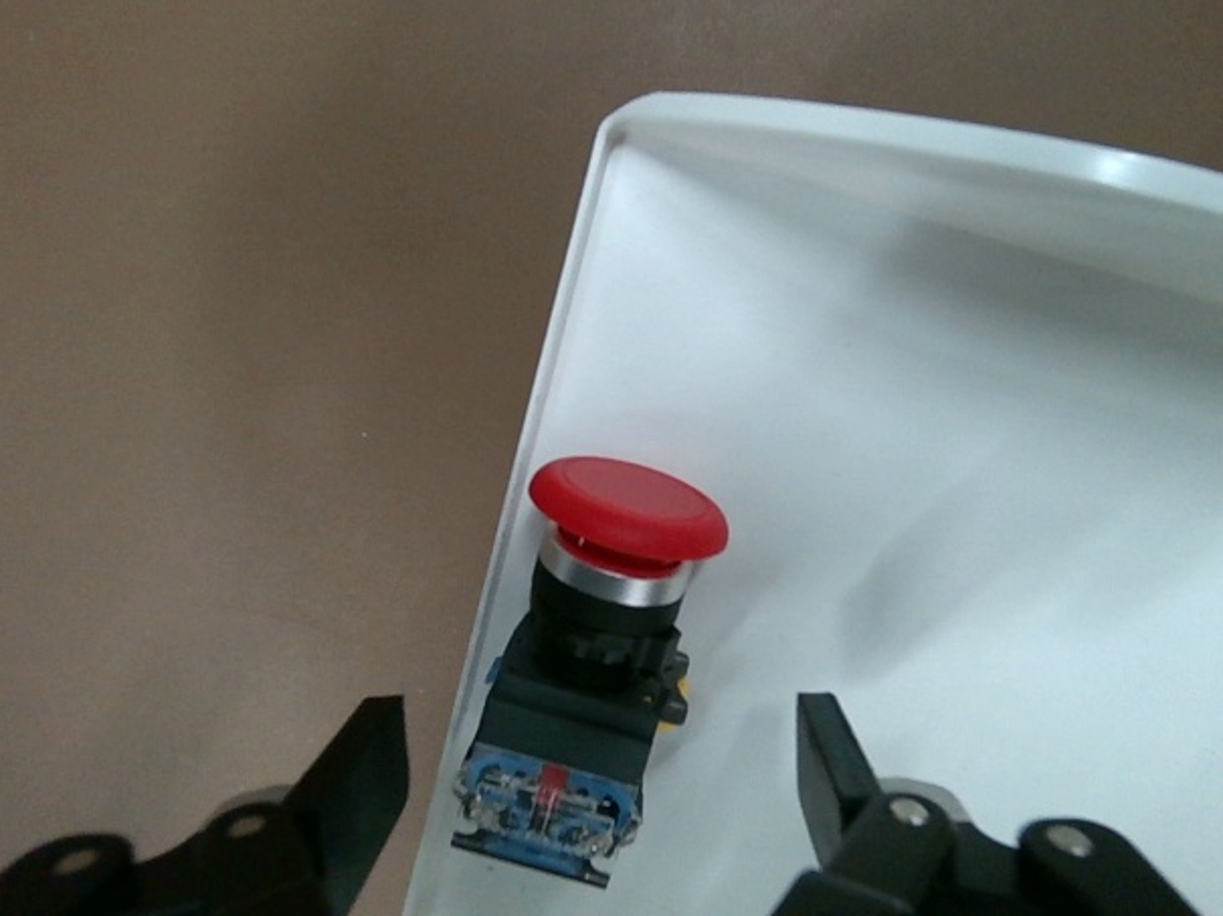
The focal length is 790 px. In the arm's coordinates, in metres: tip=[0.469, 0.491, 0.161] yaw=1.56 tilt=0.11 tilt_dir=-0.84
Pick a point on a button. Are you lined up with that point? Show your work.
Button: at (603, 613)
Going straight down, the gripper lands at: (600, 718)
Gap right in the image ~ 0.001 m
Gap up in the image ~ 0.023 m
Image right, in the arm's axes = (cos(yaw), sin(yaw)) = (cos(1.56), sin(1.56)) = (0.011, 1.000)
Image up, in the arm's axes = (-sin(yaw), cos(yaw)) = (-1.000, 0.011)
Move = gap right * image right + gap up * image up = 0.001 * (0.011, 1.000) + 0.023 * (-1.000, 0.011) = (-0.023, 0.001) m
New position = tip + move = (0.469, 0.491) + (-0.023, 0.001) = (0.446, 0.492) m
Length of the move = sqrt((-0.023)**2 + 0.001**2) = 0.023 m
Lined up (within 0.02 m)? 0.023 >= 0.02, so no
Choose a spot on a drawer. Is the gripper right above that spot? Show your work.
Drawer: at (971, 451)
Going straight down, the gripper lands at: (600, 718)
Gap right in the image ~ 0.082 m
Gap up in the image ~ 0.051 m
Image right, in the arm's axes = (cos(yaw), sin(yaw)) = (cos(1.56), sin(1.56)) = (0.011, 1.000)
Image up, in the arm's axes = (-sin(yaw), cos(yaw)) = (-1.000, 0.011)
Move = gap right * image right + gap up * image up = 0.082 * (0.011, 1.000) + 0.051 * (-1.000, 0.011) = (-0.050, 0.083) m
New position = tip + move = (0.469, 0.491) + (-0.050, 0.083) = (0.419, 0.574) m
Length of the move = sqrt((-0.050)**2 + 0.083**2) = 0.097 m
Lined up (within 0.02 m)? 0.097 >= 0.02, so no
